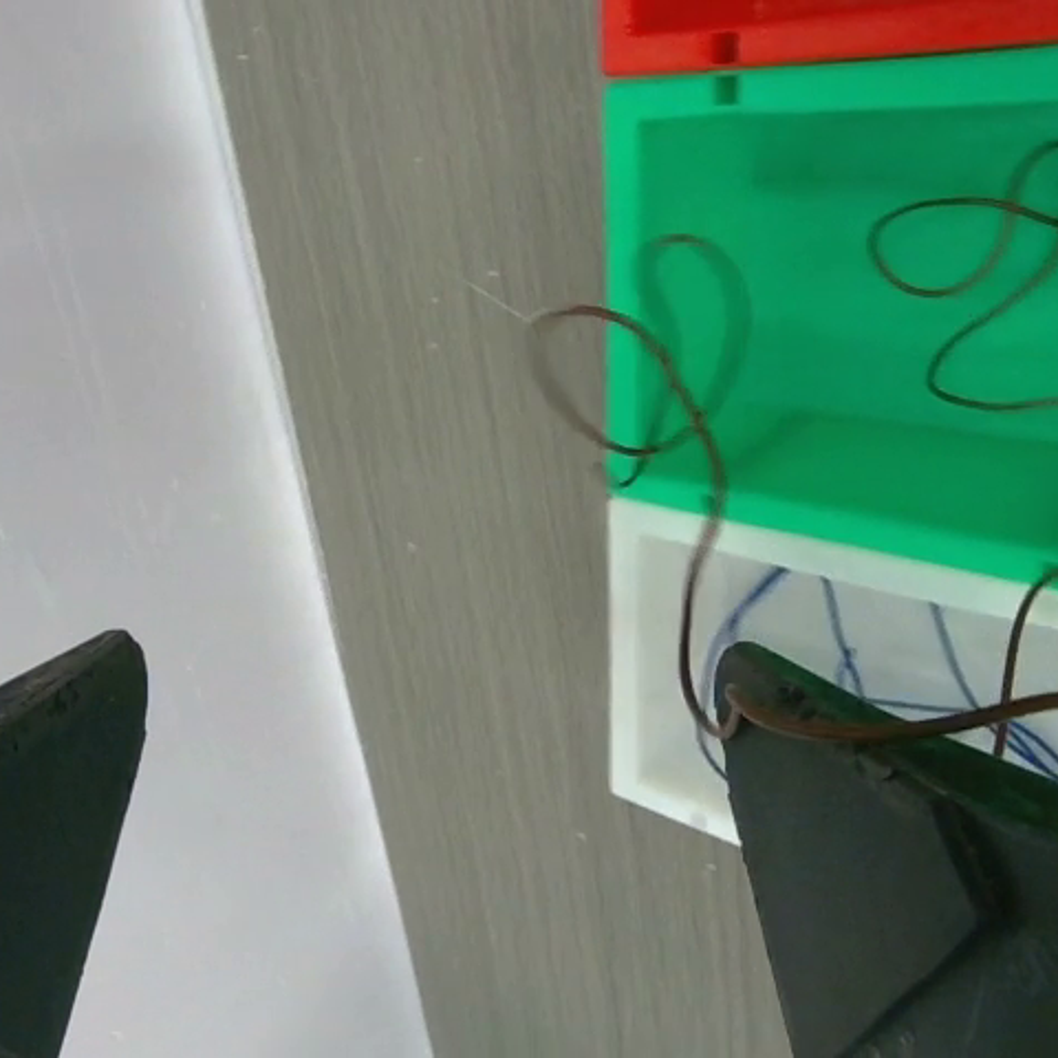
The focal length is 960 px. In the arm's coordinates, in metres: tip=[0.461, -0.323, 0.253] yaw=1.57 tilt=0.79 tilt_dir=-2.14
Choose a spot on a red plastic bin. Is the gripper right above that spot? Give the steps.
Red plastic bin: pixel (660, 49)
Where the gripper would land: (895, 342)
Error right in the image ≈ -0.051 m
Error up in the image ≈ 0.084 m
Image right, in the arm's axes = (cos(yaw), sin(yaw)) = (cos(1.57), sin(1.57)) = (0.001, 1.000)
Image up, in the arm's axes = (-sin(yaw), cos(yaw)) = (-1.000, 0.001)
Move = error right × image right + error up × image up = -0.051 × (0.001, 1.000) + 0.084 × (-1.000, 0.001) = (-0.084, -0.051) m
Goal = tip + move = (0.461, -0.323) + (-0.084, -0.051) = (0.377, -0.374) m
Distance to move = √((-0.084)² + (-0.051)²) = 0.098 m
Lined up (within 0.02 m)? 0.098 ≥ 0.02, so no
